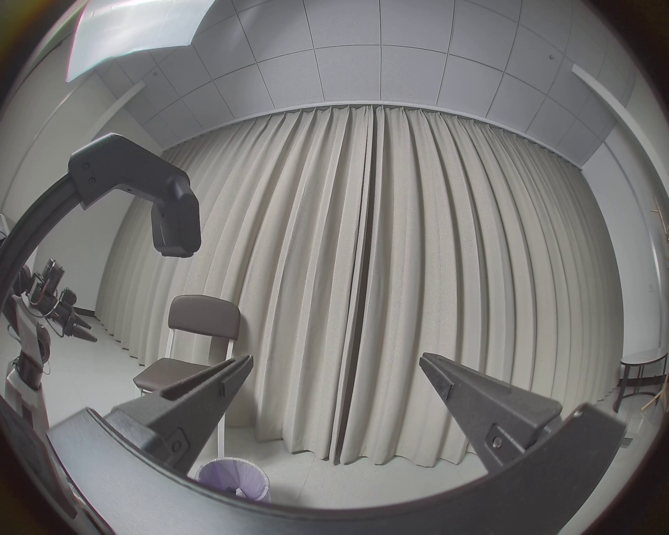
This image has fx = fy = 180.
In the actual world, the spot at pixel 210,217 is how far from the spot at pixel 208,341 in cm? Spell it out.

Ninety-five centimetres.

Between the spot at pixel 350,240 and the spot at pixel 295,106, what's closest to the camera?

The spot at pixel 350,240.

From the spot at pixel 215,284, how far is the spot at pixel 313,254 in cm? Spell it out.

Seventy-two centimetres.

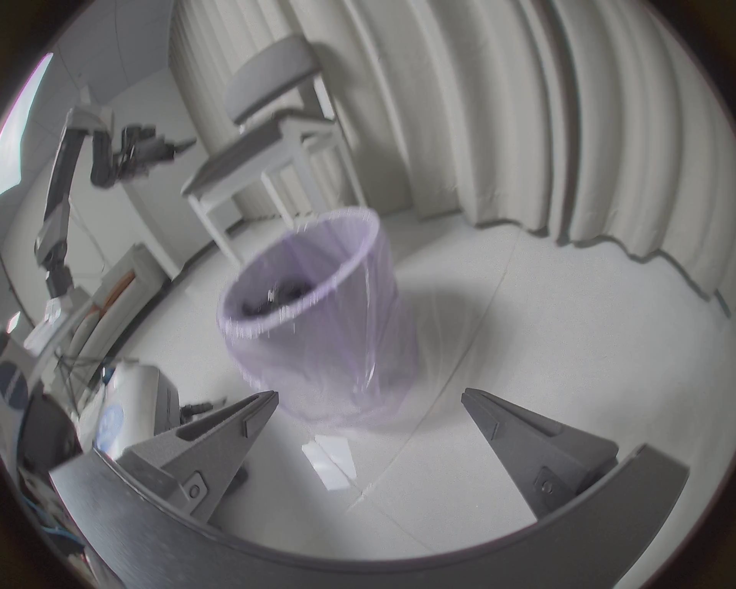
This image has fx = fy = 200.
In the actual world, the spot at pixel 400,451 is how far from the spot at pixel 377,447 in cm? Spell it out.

Four centimetres.

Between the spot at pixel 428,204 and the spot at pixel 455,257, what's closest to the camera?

The spot at pixel 455,257.

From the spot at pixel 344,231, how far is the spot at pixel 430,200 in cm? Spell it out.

Forty-nine centimetres.

